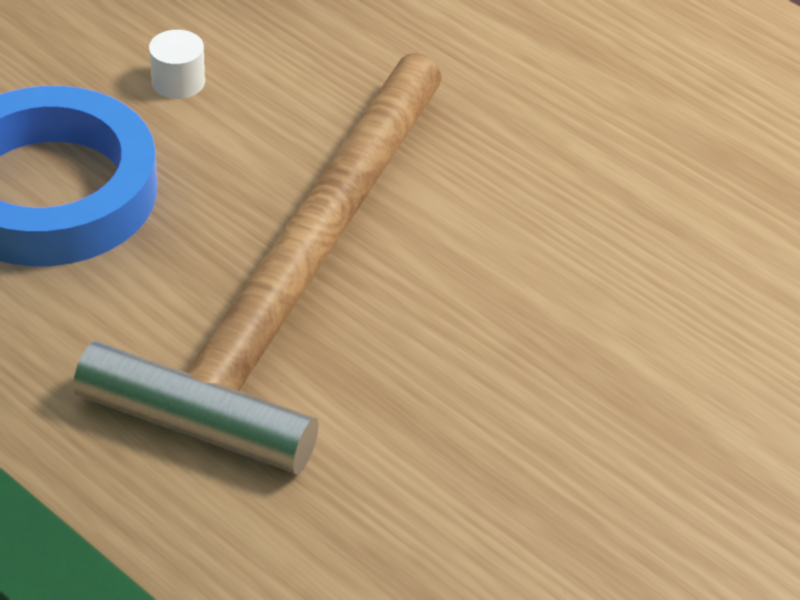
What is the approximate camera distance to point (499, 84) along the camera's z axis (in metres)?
1.113

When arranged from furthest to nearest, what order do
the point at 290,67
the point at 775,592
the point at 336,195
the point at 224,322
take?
the point at 290,67 → the point at 336,195 → the point at 224,322 → the point at 775,592

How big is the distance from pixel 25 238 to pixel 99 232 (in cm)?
3.6

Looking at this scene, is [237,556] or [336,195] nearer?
[237,556]

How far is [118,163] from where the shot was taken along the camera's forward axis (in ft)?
3.447

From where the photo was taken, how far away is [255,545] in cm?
88.8

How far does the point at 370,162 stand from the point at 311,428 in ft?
0.581

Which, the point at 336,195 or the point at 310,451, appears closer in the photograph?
the point at 310,451

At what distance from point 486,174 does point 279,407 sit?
212 mm

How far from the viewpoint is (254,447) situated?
90.5cm

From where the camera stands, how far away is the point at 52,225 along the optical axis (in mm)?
988

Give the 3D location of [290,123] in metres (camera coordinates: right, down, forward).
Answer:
(-0.058, -0.093, 1.084)

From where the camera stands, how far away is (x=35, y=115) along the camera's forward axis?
3.452 feet

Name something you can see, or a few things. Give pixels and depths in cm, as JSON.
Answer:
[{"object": "hammer", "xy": [265, 303], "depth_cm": 95.6}]

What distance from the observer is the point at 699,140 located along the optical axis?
1086mm

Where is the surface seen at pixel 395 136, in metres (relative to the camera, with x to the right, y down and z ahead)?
(-0.002, -0.084, 1.051)

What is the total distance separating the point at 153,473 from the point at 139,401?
1.29 inches

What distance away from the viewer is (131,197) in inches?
39.53
